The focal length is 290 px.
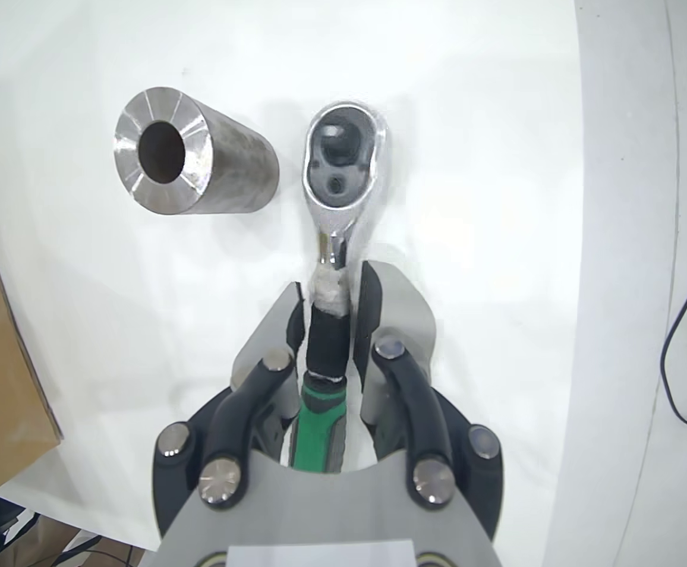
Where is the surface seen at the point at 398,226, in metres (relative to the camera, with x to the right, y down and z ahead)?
(0.023, -0.024, 0.124)

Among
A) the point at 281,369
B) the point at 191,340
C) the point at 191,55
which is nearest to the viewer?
the point at 281,369

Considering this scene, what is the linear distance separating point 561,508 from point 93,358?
300 mm

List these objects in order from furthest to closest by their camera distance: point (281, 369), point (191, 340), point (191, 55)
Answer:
point (191, 340), point (191, 55), point (281, 369)

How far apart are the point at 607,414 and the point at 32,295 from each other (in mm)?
352

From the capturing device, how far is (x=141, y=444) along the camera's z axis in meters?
0.201

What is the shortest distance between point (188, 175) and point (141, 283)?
0.362 feet

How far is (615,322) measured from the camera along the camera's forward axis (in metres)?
0.121

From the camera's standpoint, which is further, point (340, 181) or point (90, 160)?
point (90, 160)

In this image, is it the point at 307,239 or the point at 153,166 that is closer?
the point at 153,166

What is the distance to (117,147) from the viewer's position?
84 mm

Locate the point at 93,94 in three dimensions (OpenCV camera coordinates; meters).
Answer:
(-0.133, -0.099, 0.135)

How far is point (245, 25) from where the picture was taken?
0.112 meters

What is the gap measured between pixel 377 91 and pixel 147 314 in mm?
171

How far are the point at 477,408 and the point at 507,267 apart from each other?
7.0 cm

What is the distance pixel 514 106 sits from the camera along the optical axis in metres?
0.103

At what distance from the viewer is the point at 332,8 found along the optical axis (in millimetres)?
105

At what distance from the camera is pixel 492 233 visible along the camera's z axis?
118 millimetres

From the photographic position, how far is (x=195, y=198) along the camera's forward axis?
0.085 meters

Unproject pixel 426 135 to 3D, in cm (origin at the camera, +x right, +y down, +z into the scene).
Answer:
(3.3, -5.9, 11.2)

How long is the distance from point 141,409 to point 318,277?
0.172 m

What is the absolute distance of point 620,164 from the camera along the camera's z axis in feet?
0.341

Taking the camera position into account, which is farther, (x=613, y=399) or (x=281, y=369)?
(x=613, y=399)
